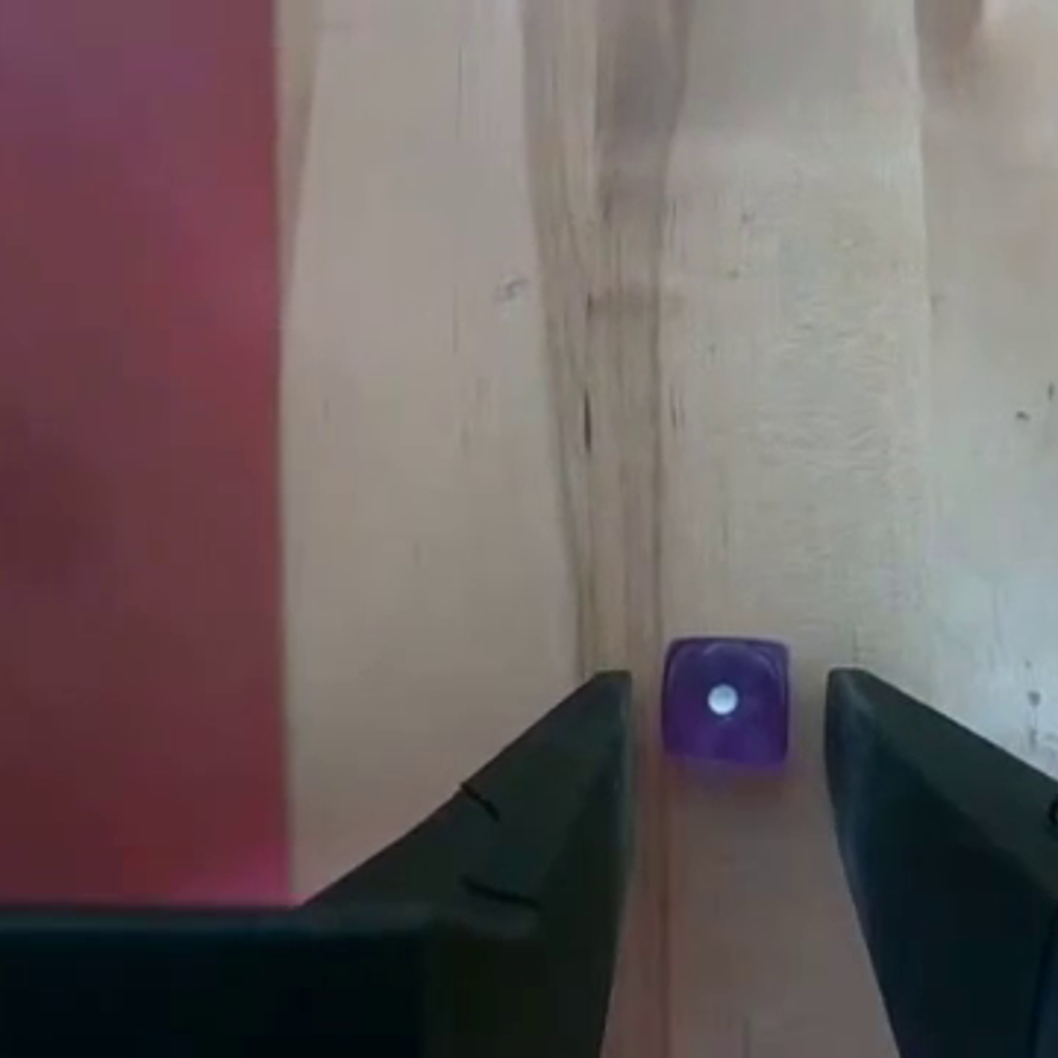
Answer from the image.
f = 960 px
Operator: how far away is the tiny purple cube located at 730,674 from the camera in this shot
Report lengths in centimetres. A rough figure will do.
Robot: 11 centimetres.
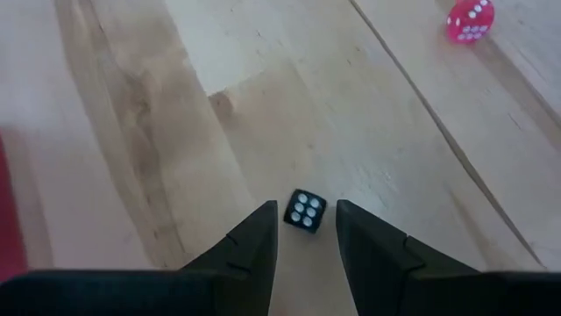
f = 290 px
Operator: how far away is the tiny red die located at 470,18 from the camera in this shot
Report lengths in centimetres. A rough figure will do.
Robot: 12 centimetres.
